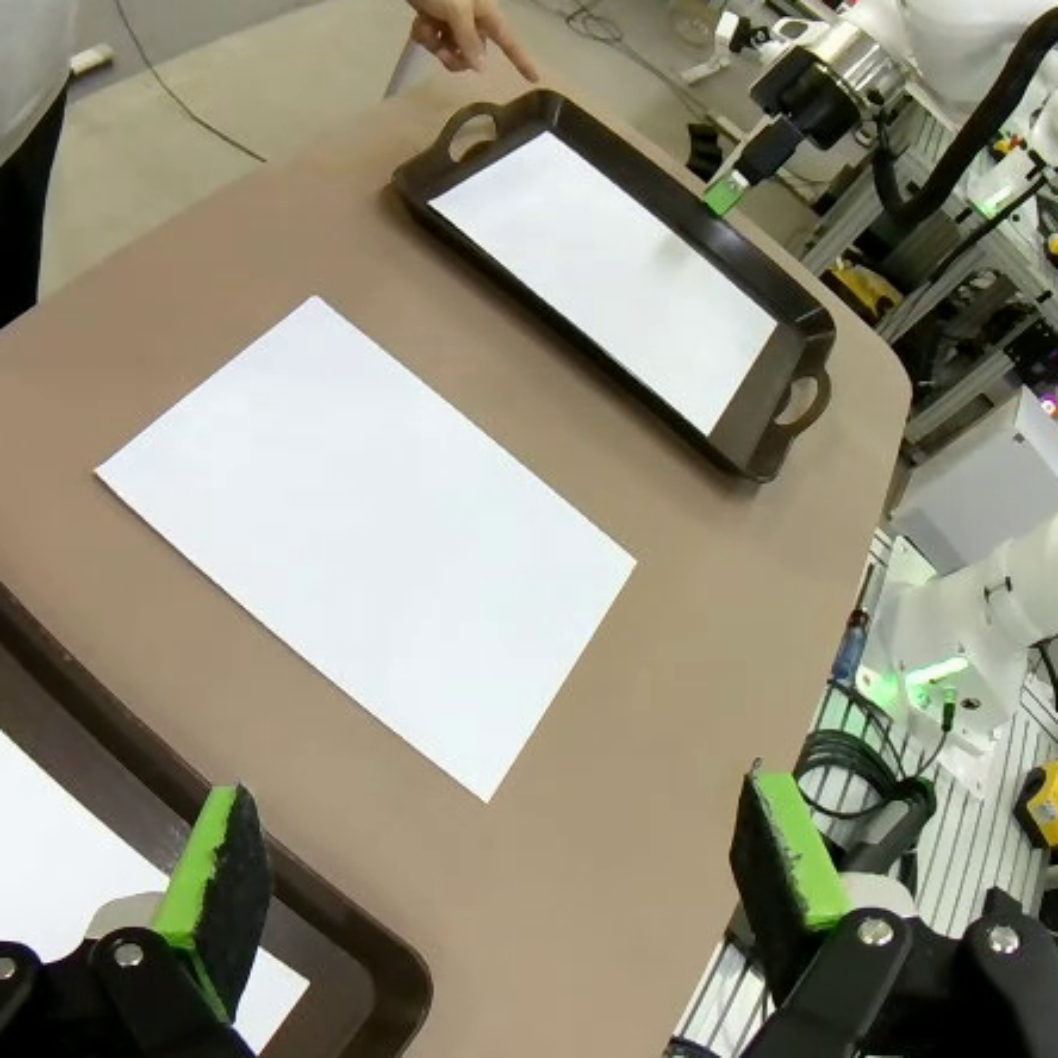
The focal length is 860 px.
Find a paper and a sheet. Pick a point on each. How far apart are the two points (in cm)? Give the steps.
Paper: pixel (318, 480), depth ~ 52.7 cm
Sheet: pixel (539, 210), depth ~ 72.8 cm
Difference across the image ~ 29.6 cm
Depth difference = 72.8 - 52.7 = 20.1 cm
Distance = sqrt(difference across the image**2 + depth difference**2) = sqrt(29.6**2 + 20.1**2) = 35.8 cm
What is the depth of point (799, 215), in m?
2.863
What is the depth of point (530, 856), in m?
0.471
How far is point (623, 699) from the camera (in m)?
0.545
